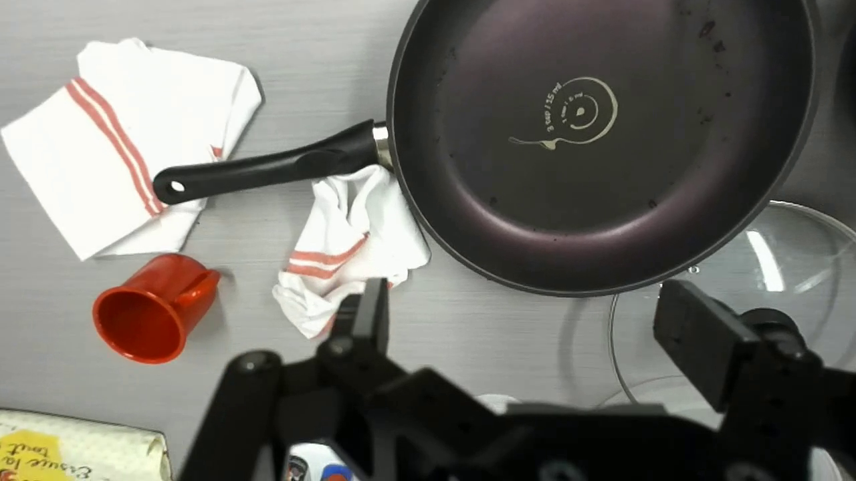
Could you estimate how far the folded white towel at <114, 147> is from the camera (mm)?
474 mm
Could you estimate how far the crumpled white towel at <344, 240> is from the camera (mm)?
432 mm
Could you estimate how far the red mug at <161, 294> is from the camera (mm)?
472 mm
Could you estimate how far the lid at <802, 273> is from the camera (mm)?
470 mm
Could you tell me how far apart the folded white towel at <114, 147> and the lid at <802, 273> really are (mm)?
673 mm
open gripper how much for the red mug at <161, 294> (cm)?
7.6 cm
